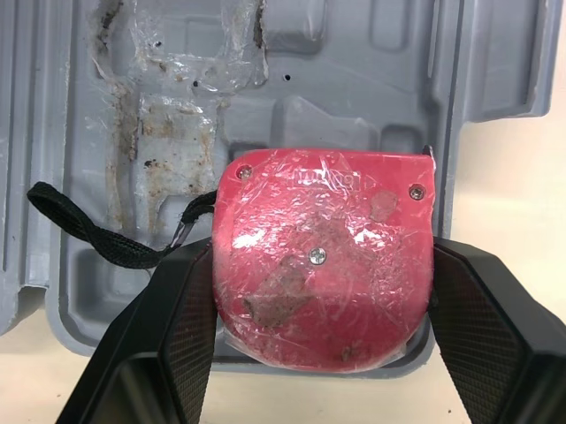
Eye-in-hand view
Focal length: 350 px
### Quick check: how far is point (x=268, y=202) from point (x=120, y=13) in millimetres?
82

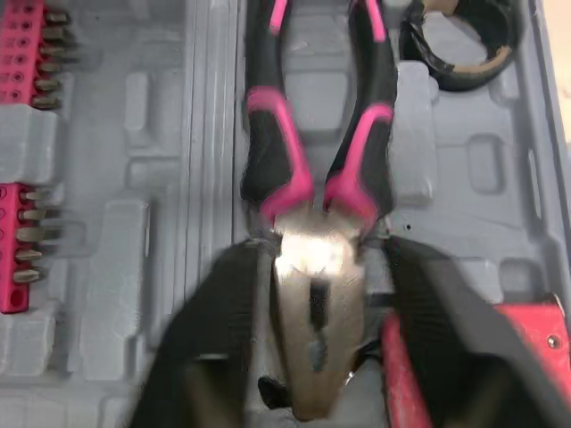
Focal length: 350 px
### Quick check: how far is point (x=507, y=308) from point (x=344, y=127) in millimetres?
84

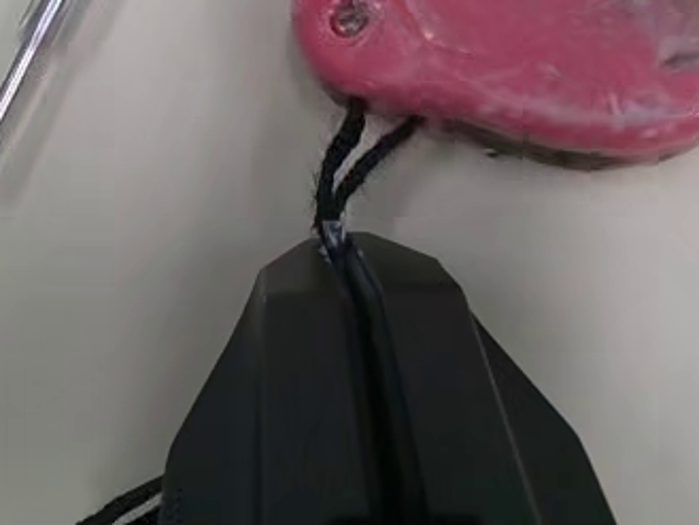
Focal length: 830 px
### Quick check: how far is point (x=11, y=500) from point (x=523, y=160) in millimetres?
73

